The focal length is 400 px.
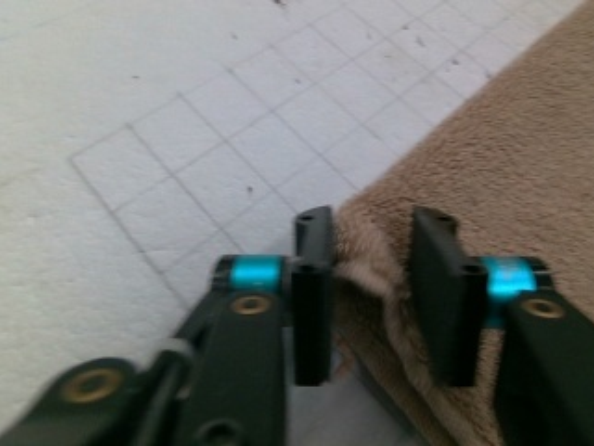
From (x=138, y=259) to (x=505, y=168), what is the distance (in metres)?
0.13

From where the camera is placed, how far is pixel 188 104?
0.14 m

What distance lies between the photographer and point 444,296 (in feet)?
0.26

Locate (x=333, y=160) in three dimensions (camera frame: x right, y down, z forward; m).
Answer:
(0.012, -0.020, 0.130)

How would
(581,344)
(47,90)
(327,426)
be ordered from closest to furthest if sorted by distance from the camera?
(581,344), (327,426), (47,90)

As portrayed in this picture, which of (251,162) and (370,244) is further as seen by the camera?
(251,162)

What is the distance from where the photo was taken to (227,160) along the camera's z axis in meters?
0.13

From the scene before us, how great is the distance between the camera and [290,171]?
12.7 centimetres

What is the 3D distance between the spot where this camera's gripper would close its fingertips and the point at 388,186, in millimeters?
19

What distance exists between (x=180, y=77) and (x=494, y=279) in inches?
4.67

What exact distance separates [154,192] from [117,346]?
0.04 meters

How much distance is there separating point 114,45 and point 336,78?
0.08 meters

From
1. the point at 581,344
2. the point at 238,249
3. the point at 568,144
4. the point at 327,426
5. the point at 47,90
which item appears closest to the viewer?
the point at 581,344

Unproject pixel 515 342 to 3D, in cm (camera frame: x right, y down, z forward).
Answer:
(3.8, 2.1, 6.7)

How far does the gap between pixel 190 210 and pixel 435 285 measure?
0.07m

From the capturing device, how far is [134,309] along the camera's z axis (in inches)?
4.13

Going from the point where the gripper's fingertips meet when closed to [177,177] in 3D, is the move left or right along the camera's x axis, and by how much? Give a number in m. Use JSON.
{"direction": "left", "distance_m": 0.056}

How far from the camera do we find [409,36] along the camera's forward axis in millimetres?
160

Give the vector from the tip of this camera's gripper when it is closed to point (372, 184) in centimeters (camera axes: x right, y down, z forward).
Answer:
(0.2, -1.7, 0.4)

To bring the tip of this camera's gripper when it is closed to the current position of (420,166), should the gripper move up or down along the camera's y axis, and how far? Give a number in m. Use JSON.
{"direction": "up", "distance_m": 0.024}

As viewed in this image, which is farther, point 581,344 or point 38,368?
point 38,368

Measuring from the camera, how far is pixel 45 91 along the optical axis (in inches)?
5.32

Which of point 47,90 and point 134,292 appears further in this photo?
point 47,90

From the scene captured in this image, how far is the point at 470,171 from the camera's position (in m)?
0.14

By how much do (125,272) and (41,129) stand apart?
0.06 metres

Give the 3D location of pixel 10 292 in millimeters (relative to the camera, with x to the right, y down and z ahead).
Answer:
(-71, 17, 105)

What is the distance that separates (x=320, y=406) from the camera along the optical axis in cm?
9.5
